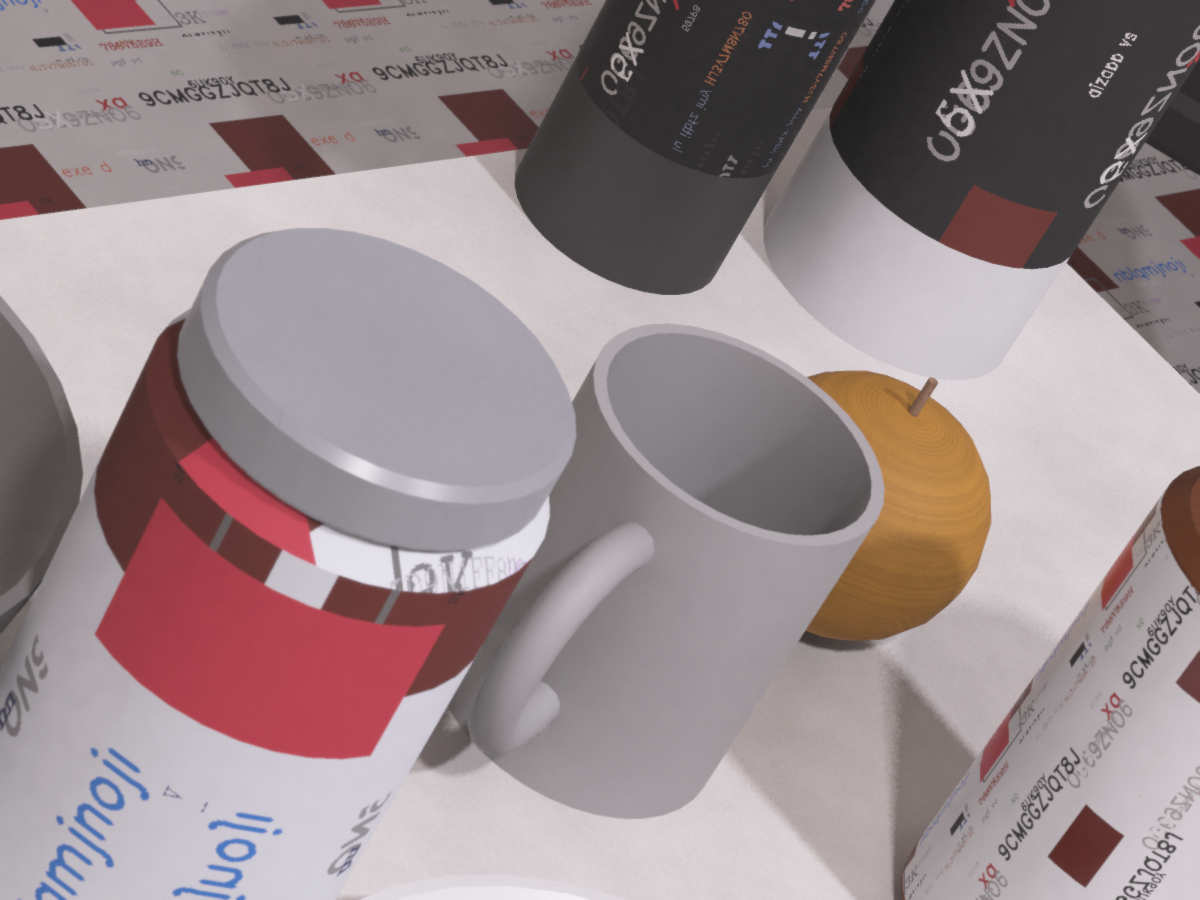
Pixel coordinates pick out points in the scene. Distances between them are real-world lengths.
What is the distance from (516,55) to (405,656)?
1.740 meters

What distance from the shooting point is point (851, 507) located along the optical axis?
0.761m

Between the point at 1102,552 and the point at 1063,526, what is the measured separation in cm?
1.2

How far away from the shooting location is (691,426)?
2.575 feet

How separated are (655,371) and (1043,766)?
11.8 centimetres

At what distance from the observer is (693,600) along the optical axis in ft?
2.399

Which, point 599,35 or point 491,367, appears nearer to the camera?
point 491,367

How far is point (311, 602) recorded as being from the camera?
23.58 inches

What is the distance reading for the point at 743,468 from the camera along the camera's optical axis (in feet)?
2.582

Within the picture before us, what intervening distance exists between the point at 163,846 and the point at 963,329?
38.0 cm

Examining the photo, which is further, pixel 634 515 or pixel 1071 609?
pixel 1071 609

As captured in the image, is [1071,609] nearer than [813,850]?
No

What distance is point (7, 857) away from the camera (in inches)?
25.58

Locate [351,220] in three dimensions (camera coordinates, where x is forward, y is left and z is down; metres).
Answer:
(0.900, 0.062, -0.058)

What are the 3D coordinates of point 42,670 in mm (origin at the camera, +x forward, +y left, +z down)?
(636, 99, 39)

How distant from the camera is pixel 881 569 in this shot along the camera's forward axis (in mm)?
817

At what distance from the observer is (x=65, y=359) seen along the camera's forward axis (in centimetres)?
80.7
